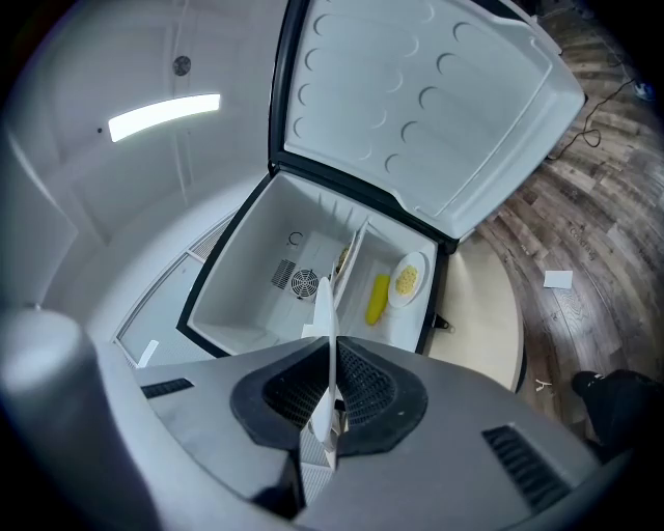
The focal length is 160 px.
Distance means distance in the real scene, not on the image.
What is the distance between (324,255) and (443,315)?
36.9 cm

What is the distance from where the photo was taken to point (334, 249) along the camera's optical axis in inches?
20.18

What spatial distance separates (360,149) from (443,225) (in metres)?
0.20

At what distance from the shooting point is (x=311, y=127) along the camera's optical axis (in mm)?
223

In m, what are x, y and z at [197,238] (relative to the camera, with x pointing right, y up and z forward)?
(-1.533, 0.270, 1.421)

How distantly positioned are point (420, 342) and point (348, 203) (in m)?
0.34

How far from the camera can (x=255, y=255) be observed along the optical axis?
38.0 cm

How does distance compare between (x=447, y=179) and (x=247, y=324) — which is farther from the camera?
(x=247, y=324)

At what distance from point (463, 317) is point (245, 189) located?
9.489 ft

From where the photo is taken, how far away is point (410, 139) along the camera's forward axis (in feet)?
0.64

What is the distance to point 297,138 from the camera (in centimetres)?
24.4

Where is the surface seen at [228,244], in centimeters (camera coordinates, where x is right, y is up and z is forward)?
(-20.1, 3.4, 26.5)

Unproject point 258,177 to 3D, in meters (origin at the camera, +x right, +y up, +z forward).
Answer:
(-1.361, 1.526, 2.474)

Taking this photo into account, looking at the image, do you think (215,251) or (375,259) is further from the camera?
(375,259)

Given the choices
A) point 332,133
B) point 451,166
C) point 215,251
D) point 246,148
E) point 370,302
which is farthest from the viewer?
point 246,148

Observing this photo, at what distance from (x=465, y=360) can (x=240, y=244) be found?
0.47m

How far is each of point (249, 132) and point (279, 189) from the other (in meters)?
3.13

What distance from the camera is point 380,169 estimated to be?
25.0 cm

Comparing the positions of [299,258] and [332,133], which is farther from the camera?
[299,258]

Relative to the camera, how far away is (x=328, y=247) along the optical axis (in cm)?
51.2

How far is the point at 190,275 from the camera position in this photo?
3.917 feet

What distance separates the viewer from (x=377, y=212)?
333 millimetres

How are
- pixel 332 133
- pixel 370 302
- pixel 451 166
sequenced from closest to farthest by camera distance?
pixel 451 166 → pixel 332 133 → pixel 370 302
